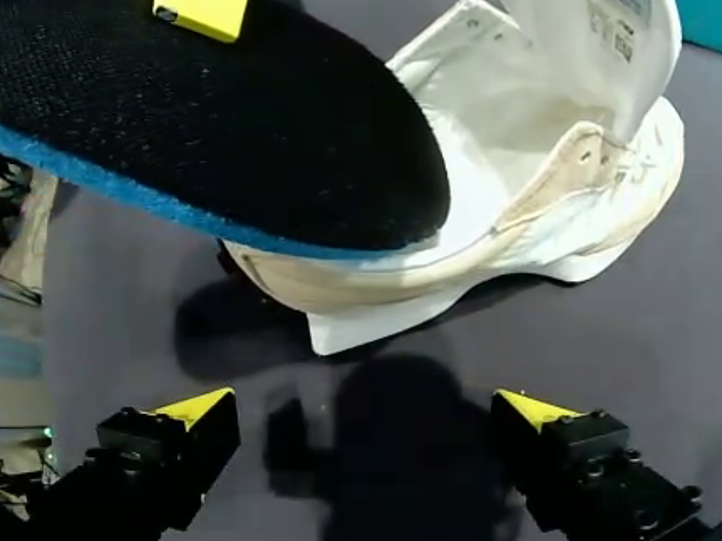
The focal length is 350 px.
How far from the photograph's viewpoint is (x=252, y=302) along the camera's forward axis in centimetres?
20.1

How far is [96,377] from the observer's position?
0.649 feet

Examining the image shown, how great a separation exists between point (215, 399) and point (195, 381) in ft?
0.401

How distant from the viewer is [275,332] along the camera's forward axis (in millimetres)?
195

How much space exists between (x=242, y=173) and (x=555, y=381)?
18.9 centimetres

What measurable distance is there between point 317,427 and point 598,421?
145mm

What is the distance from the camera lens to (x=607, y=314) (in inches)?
6.94

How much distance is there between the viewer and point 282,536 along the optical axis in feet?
0.528

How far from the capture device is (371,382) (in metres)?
0.182

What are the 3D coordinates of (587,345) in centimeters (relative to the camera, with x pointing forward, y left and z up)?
(17.3, -13.3, -4.5)

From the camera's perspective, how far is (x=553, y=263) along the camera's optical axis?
0.160 m

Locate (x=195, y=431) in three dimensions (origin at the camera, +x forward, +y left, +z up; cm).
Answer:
(7.2, 4.0, -3.9)

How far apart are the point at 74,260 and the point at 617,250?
39.8 cm

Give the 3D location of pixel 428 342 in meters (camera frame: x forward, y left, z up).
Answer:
(0.185, -0.036, -0.039)

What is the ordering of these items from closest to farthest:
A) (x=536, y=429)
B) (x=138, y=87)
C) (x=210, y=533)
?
(x=138, y=87) < (x=536, y=429) < (x=210, y=533)

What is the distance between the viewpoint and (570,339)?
0.577 feet

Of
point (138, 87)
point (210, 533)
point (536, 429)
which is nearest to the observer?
point (138, 87)

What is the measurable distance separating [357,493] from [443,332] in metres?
0.102

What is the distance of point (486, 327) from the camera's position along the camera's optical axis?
0.184m

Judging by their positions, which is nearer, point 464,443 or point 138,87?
point 138,87

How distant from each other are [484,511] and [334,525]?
0.085m

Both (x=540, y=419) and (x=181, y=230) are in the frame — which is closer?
(x=540, y=419)

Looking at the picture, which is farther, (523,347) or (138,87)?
(523,347)
